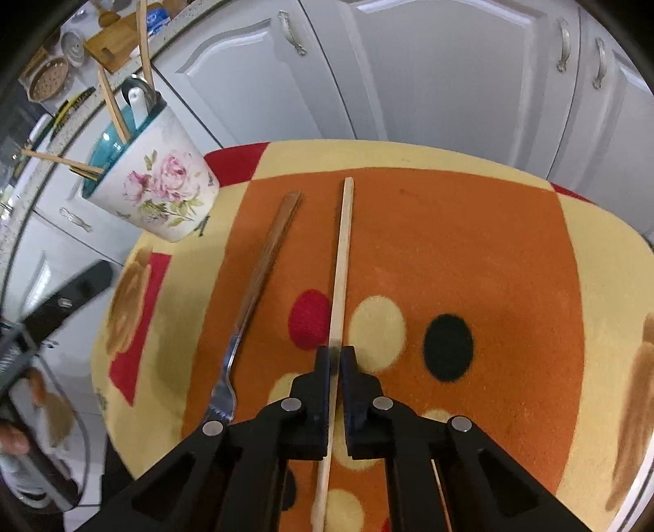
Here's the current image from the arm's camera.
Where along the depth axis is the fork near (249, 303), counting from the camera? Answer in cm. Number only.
16.1
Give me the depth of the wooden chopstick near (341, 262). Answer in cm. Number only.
15.0
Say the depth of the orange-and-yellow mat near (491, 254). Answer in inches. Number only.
4.9
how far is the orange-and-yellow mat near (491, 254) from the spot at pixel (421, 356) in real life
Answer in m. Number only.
0.072
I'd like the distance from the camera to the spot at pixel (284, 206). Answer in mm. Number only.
184
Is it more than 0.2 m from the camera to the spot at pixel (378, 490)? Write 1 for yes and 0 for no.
0
